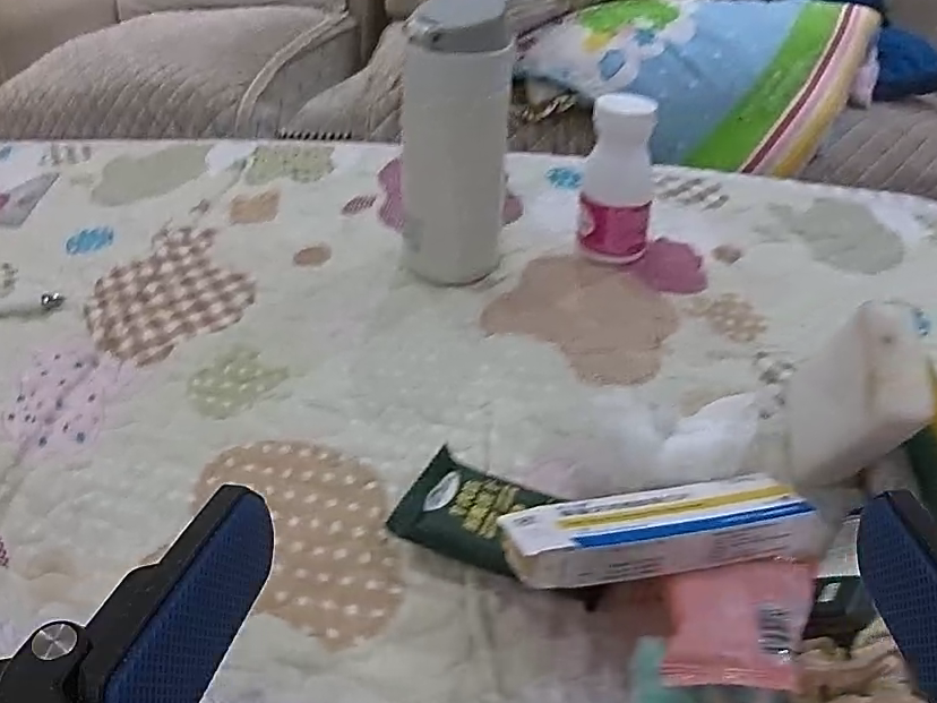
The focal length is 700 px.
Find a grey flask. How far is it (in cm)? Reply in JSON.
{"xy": [454, 139], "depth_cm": 38.1}
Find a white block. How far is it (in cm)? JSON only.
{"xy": [859, 394], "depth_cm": 27.8}
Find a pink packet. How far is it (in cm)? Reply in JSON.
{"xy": [740, 615], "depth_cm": 22.4}
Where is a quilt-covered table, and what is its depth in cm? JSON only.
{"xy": [44, 383], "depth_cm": 32.1}
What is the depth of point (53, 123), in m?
1.067
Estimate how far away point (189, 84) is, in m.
1.065
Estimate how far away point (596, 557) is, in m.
0.235
